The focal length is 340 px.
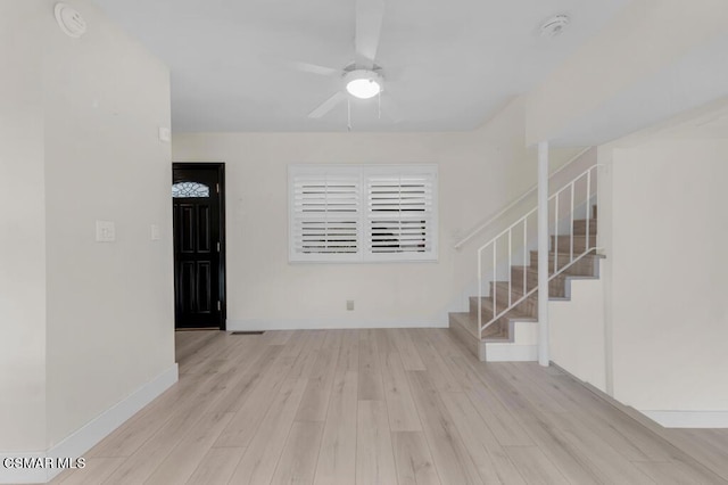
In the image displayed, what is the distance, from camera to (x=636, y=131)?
310 centimetres

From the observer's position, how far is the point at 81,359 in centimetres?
192

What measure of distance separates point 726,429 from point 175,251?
6.07m

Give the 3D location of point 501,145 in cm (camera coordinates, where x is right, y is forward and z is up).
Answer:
(183, 457, 130)

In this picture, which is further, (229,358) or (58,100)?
(229,358)

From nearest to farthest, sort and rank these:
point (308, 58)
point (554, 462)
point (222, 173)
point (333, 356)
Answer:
point (554, 462)
point (308, 58)
point (333, 356)
point (222, 173)

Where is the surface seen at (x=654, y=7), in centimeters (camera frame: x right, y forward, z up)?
(164, 193, 132)

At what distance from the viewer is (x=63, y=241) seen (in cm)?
180

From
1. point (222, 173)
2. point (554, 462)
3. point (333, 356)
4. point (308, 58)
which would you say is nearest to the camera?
point (554, 462)

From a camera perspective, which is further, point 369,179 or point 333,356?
point 369,179

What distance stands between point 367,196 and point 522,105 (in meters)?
2.05

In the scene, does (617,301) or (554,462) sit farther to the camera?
(617,301)

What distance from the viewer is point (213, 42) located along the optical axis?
95.7 inches

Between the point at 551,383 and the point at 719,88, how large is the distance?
2.32 metres

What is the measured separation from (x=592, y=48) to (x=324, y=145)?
3020mm

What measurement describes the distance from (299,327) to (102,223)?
284 cm

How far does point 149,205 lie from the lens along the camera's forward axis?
2.54m

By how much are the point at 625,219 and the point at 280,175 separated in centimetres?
402

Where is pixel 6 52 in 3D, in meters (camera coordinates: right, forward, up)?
(-1.73, 1.66, 0.91)

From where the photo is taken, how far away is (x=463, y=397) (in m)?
2.53

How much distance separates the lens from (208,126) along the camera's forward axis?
4.26 m

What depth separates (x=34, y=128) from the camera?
1.69 meters

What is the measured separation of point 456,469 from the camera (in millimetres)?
1732
